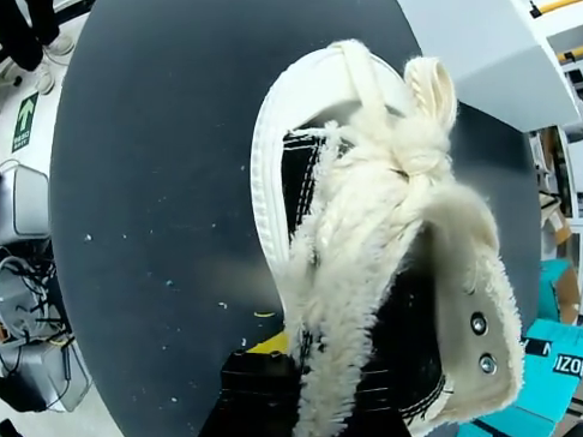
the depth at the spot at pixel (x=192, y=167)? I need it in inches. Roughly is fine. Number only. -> 6
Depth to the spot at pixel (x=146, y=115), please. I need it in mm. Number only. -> 141
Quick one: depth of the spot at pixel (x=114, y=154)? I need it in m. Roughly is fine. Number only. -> 0.13
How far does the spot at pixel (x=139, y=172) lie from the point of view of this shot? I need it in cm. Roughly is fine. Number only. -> 14
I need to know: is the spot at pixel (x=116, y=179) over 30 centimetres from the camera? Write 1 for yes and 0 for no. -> 0
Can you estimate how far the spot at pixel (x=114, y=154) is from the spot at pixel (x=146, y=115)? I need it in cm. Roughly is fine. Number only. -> 3
